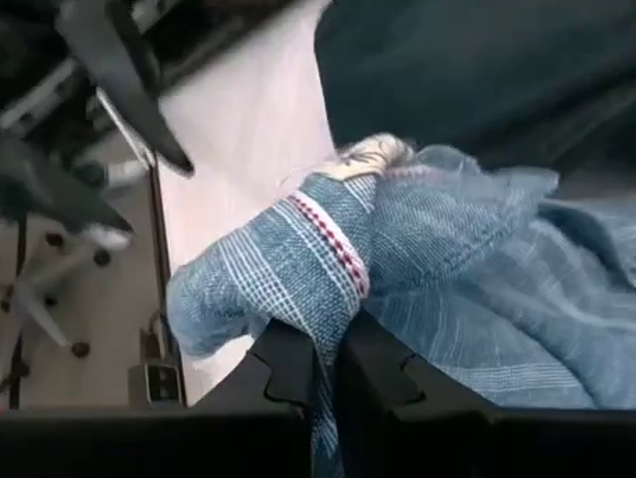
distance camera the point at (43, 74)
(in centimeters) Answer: 18.3
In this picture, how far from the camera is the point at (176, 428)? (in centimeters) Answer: 3.3
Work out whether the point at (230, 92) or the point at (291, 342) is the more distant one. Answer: point at (230, 92)
